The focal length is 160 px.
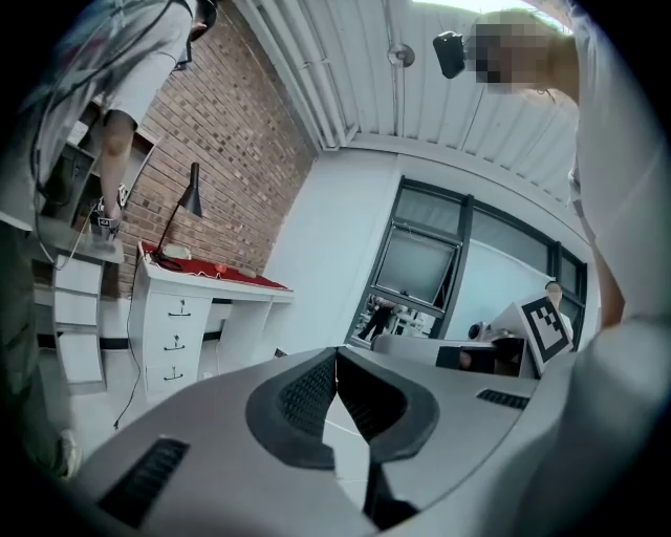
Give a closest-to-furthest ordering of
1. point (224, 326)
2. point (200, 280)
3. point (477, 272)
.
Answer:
point (200, 280), point (224, 326), point (477, 272)

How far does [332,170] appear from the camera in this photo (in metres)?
1.844

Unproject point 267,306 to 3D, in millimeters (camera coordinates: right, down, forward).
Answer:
(-514, 295, 1167)

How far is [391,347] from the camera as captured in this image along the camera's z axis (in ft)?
0.432

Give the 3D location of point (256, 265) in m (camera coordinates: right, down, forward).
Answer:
(-0.861, -0.034, 1.659)

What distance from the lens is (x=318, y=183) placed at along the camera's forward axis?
184.9 cm

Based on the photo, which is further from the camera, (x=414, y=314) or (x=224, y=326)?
(x=414, y=314)

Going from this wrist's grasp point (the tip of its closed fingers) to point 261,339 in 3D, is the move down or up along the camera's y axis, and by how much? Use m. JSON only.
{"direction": "down", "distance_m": 0.572}

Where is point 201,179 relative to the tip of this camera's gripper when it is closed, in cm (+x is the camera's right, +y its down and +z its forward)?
(-94.3, -68.6, 73.2)

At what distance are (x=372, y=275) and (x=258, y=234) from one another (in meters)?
1.320

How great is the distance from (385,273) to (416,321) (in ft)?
2.247

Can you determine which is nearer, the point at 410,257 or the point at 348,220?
the point at 348,220

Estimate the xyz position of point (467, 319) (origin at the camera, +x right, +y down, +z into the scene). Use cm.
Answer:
(152.1, 57.8, 145.7)

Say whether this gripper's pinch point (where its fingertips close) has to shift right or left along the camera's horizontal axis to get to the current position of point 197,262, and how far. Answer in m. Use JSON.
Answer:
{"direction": "left", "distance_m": 0.926}

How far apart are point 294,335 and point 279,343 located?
0.202 m

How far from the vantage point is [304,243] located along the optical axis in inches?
66.78

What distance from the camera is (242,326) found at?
1.203 metres

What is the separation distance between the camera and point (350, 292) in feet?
4.826

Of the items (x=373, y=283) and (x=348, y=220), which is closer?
(x=348, y=220)

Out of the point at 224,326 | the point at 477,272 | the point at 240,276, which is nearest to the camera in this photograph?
the point at 240,276

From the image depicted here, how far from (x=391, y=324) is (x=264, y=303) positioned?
1.373 meters

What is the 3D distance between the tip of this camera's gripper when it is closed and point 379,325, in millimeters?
1808

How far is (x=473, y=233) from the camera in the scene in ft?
5.205

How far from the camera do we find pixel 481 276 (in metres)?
1.510

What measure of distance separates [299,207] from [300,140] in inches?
32.02

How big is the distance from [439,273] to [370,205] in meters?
1.166

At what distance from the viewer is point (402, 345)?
12.7cm
